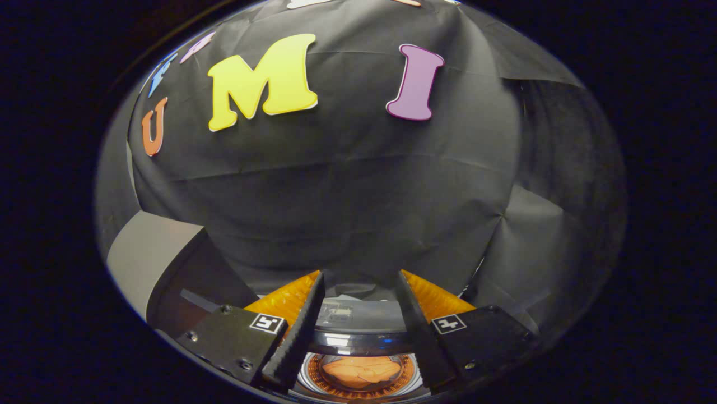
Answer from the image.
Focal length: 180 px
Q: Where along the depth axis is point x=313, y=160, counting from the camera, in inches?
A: 18.9 inches from the camera.
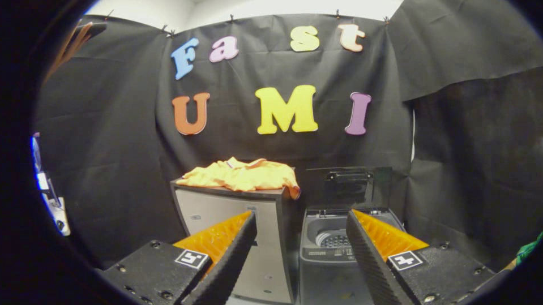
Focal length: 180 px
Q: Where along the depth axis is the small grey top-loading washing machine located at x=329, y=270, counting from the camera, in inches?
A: 17.9 inches from the camera.
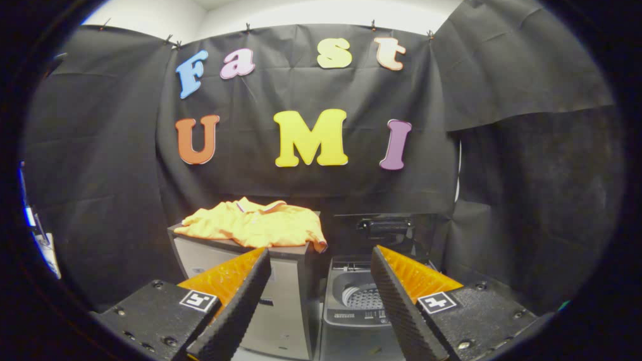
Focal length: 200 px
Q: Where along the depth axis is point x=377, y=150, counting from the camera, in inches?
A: 38.6 inches from the camera.
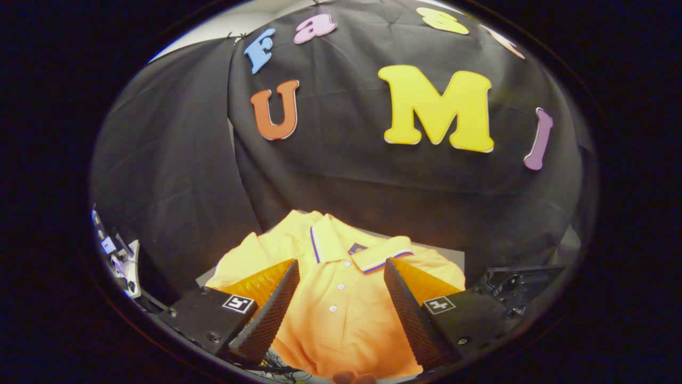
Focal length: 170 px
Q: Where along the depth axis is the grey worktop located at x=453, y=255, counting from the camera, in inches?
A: 9.0 inches from the camera.
